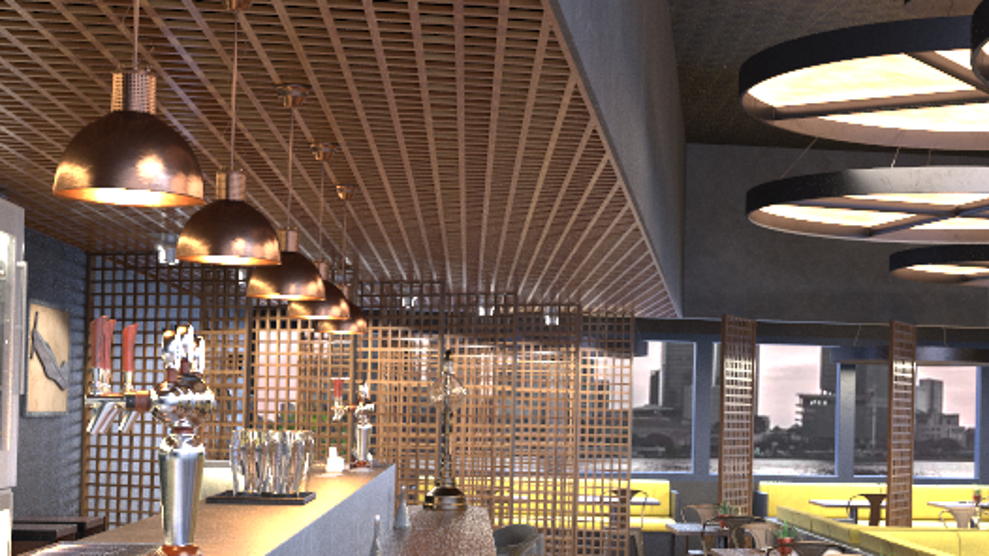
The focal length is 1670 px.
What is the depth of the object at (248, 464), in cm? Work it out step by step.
Endpoints: (247, 427), (247, 494)
Actual size ~ 19.4 cm
Size in the image = 494 - 427 = 67 px
Depth = focal length * actual size / size in the image = 1670 * 19.4 / 67 = 483.6 cm
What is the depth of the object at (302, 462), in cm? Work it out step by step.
Endpoints: (302, 430), (300, 502)
Actual size ~ 21.8 cm
Size in the image = sqrt((302 - 300)**2 + (502 - 430)**2) = 72 px
Depth = focal length * actual size / size in the image = 1670 * 21.8 / 72 = 505.6 cm
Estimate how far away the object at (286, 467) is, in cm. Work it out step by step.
Endpoints: (286, 430), (286, 496)
Actual size ~ 19.2 cm
Size in the image = 496 - 430 = 66 px
Depth = focal length * actual size / size in the image = 1670 * 19.2 / 66 = 485.8 cm
